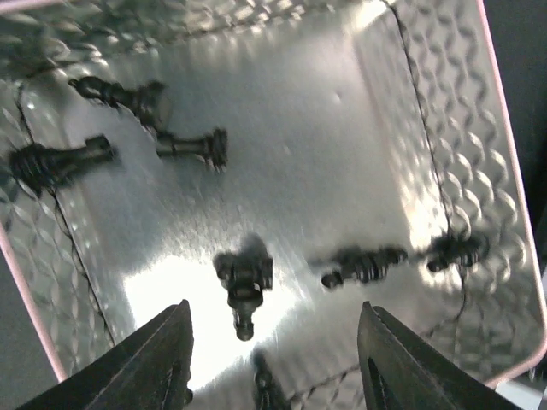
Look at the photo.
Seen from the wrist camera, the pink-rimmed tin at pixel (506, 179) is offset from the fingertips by 0.093 m to the right.
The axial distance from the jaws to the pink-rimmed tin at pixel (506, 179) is 0.056 m.
